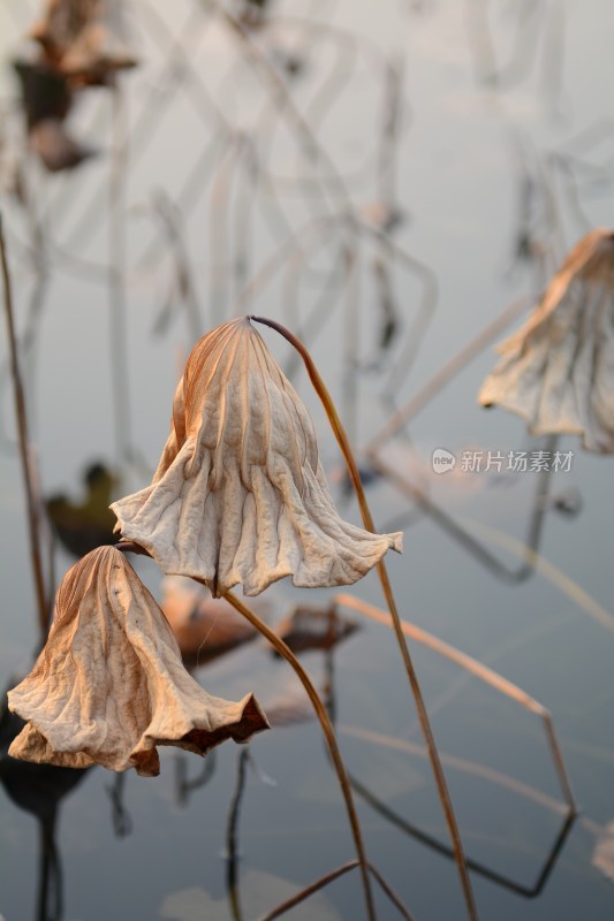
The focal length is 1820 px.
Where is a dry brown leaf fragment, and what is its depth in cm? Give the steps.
Pixel: (245, 480)
Edges: (195, 347), (294, 584)
Size in the image = √((294 − 195)² + (584 − 347)²) = 257 px
True size ≈ 17.9 cm
Depth = focal length × true size / size in the image = 1820 × 17.9 / 257 = 126.8 cm
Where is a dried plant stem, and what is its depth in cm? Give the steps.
Pixel: (393, 611)
Edges: (273, 321), (476, 915)
Size in the image = √((476 − 273)² + (915 − 321)²) = 628 px
True size ≈ 49.8 cm
Depth = focal length × true size / size in the image = 1820 × 49.8 / 628 = 144.3 cm
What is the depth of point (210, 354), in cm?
127.9
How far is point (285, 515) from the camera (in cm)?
126.4
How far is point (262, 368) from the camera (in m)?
1.276
